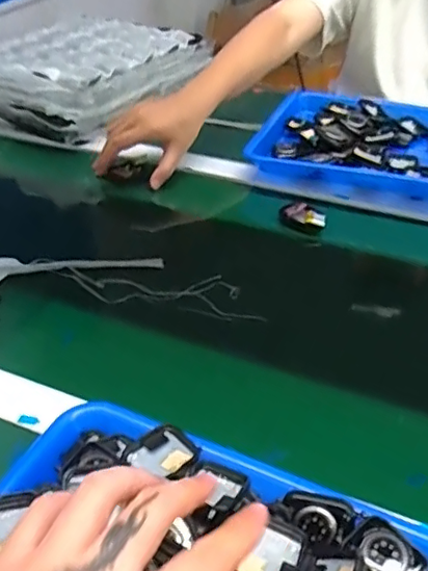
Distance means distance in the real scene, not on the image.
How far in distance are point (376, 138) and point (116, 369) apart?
1.446 feet

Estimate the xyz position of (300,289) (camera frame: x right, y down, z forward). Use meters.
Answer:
(0.151, 0.008, 1.049)

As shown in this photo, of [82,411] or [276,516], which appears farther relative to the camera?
[82,411]

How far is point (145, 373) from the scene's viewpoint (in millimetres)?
633

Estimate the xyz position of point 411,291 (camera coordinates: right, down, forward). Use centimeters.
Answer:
(35.7, 1.2, 109.3)

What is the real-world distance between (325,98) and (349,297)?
362mm

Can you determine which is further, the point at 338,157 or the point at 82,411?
the point at 338,157

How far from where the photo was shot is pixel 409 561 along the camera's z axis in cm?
32.4

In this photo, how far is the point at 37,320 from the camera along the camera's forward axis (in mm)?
552

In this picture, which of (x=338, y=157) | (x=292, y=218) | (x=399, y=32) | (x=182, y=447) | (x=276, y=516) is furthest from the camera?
(x=399, y=32)

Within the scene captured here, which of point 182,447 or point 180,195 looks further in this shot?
point 180,195

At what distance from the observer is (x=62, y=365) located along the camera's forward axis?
1.928 feet

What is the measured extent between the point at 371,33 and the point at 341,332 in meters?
0.500

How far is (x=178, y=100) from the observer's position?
73.8cm

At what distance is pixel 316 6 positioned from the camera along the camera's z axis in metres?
0.883

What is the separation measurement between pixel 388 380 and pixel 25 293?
0.785m

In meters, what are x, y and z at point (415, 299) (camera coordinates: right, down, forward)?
(0.363, 0.025, 1.095)

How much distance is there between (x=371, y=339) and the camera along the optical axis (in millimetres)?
1129

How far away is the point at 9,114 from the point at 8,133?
0.037m

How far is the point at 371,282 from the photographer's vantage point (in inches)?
42.15

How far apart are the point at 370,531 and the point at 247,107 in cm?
74.0

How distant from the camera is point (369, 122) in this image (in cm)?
80.0

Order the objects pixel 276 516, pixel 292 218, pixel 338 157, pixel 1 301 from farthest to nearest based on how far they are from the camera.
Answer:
pixel 338 157 > pixel 292 218 > pixel 1 301 > pixel 276 516
